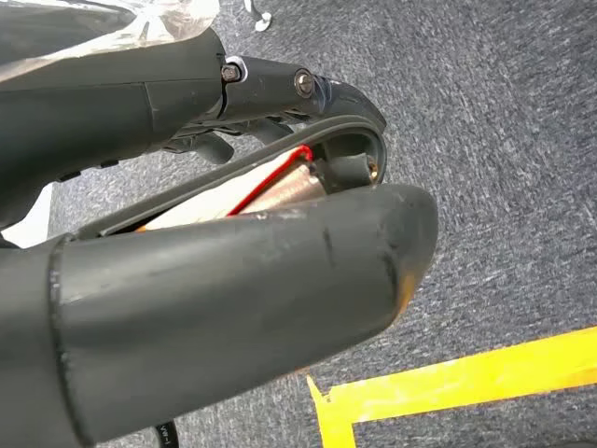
Operator: Now find how far the spot at column 478, row 92 is from the spot at column 494, row 62.
[1] 0.032 metres [2] 0.049 metres
Robot: [2]
Operator: How far do you reckon the spot at column 432, row 157 is from the spot at column 410, row 425?
[1] 0.367 metres [2] 0.191 metres
Robot: [1]
Operator: Determine whether the spot at column 433, row 151 is positioned at a distance of less than 1 metre from the camera.
[1] No [2] Yes
Robot: [2]
Operator: For this image, determine the depth of the spot at column 478, row 92.
[1] 0.130 metres [2] 0.277 metres [3] 0.589 metres
Robot: [3]
Operator: Let me know the depth of the spot at column 542, row 23.
[1] 0.308 metres [2] 0.566 metres
Robot: [2]
